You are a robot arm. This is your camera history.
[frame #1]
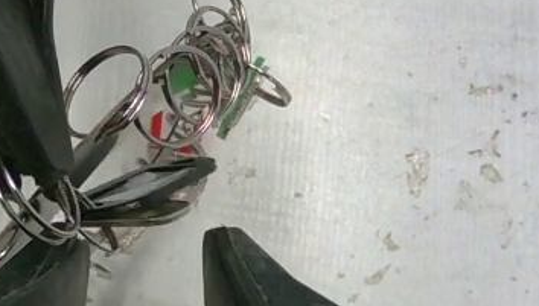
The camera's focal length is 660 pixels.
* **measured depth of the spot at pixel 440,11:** 33 cm
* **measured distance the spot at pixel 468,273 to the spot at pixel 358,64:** 10 cm
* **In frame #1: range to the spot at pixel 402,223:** 31 cm
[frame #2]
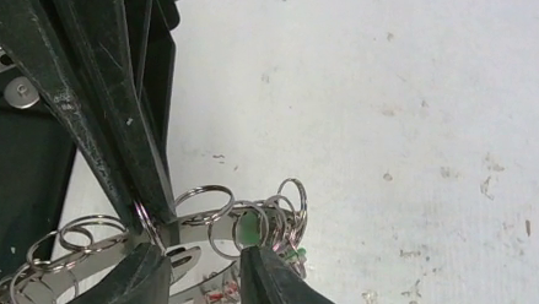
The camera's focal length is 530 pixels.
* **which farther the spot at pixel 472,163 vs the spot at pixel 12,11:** the spot at pixel 472,163
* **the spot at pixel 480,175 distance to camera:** 43 cm
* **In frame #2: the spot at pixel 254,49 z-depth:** 46 cm
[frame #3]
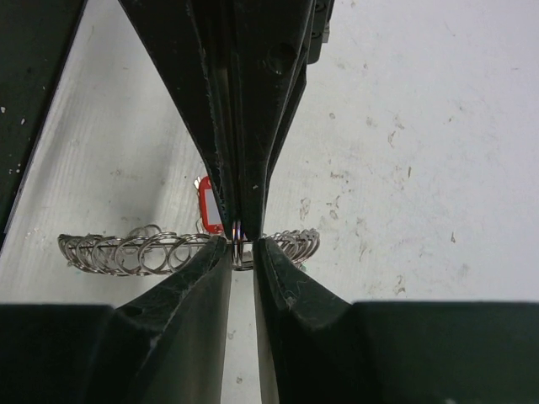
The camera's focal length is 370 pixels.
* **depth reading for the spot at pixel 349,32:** 40 cm
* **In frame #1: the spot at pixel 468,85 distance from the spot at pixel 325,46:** 7 cm
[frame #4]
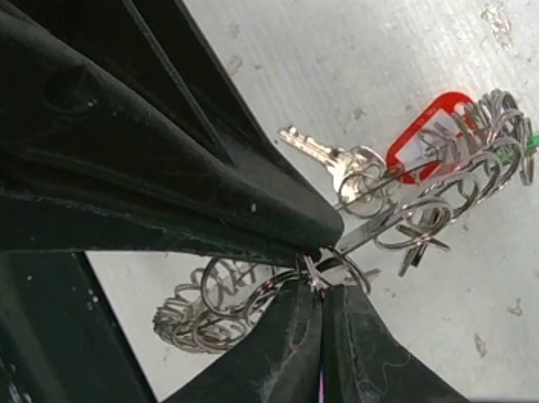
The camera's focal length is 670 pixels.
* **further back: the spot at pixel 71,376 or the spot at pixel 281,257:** the spot at pixel 71,376
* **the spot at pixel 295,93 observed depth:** 31 cm
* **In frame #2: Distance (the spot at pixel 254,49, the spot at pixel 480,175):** 21 cm
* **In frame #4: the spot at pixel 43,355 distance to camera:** 35 cm
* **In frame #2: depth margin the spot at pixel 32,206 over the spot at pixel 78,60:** 23 cm
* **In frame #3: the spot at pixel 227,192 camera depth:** 14 cm
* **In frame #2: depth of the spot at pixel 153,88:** 19 cm
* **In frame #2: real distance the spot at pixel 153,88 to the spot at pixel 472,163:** 32 cm
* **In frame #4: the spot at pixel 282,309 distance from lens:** 12 cm
